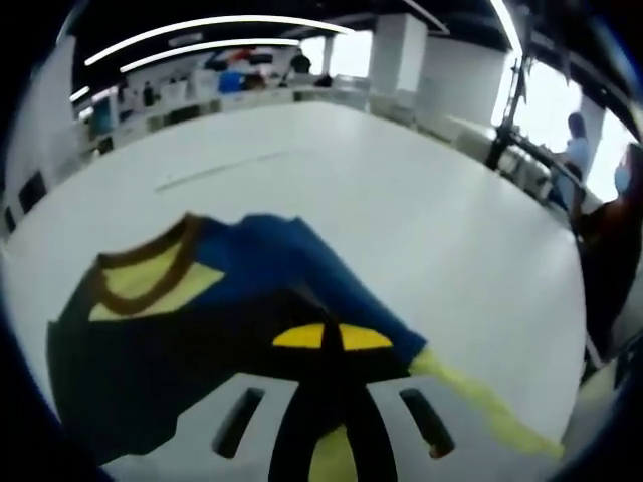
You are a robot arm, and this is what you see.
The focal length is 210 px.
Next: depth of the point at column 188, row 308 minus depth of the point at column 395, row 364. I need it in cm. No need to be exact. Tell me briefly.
About 5 cm.
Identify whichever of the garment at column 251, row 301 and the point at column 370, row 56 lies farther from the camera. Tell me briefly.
My answer is the point at column 370, row 56.
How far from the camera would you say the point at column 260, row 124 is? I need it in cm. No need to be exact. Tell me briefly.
The point at column 260, row 124 sits about 53 cm away.
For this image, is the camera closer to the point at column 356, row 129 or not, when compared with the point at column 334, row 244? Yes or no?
no
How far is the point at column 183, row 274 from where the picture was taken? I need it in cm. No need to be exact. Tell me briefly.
The point at column 183, row 274 sits about 15 cm away.
